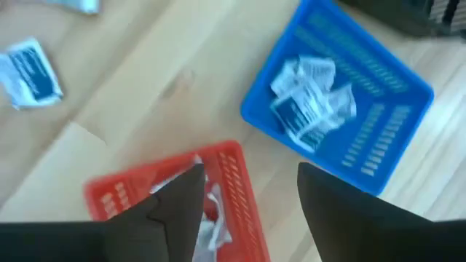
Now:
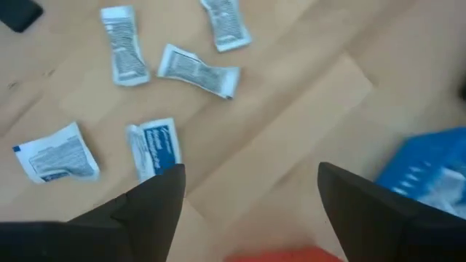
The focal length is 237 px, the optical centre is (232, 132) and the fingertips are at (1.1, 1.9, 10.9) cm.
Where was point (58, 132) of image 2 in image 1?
out of view
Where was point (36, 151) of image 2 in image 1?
out of view
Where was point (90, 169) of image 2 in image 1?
out of view
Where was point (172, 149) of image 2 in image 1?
[46, 72]
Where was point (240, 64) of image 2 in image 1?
out of view
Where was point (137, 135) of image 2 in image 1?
[5, 62]
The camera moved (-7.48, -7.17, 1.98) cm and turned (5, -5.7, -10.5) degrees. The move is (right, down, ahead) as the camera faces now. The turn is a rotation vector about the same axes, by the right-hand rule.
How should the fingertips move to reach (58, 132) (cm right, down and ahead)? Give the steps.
In image 1: out of view, so can't triangulate
Depth: about 18.2 cm
Right of the camera = (x - centre x) * depth / focal length = (58 - 232) * 18.2 / 237 = -13.4 cm
Down from the camera = (y - centre y) * depth / focal length = (132 - 132) * 18.2 / 237 = 0.0 cm
Offset = (right, down, depth) - fingertips = (-13.4, 0.0, 18.2) - (1.1, 1.9, 10.9) = (-14.5, -1.9, 7.3) cm
Would the fingertips close on that exact spot? no
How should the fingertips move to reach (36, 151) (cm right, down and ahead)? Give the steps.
In image 1: out of view, so can't triangulate
Depth: about 17.9 cm
Right of the camera: about -15.0 cm
Down from the camera: about 1.5 cm
Offset = (right, down, depth) - fingertips = (-15.0, 1.5, 17.9) - (1.1, 1.9, 10.9) = (-16.1, -0.4, 7.0) cm
Would the fingertips close on that exact spot? no
